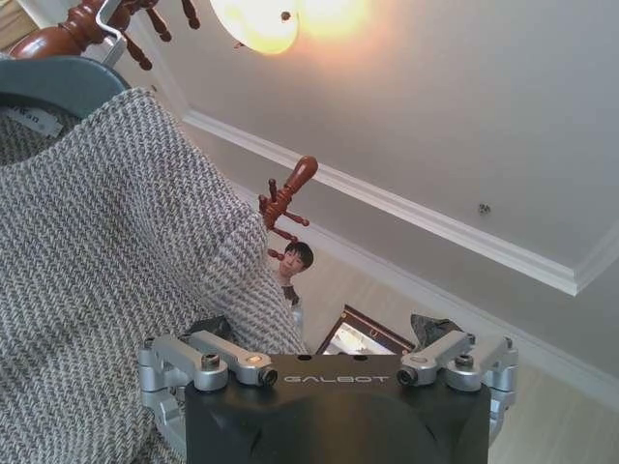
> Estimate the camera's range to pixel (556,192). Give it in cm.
Around 208 cm
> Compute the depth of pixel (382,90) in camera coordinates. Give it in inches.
Around 89 in
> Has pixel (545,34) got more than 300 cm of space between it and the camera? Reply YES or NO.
NO
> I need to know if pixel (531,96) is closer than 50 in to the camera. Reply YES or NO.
NO
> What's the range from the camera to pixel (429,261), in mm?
Around 3319 mm
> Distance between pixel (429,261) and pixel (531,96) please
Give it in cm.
Around 181 cm
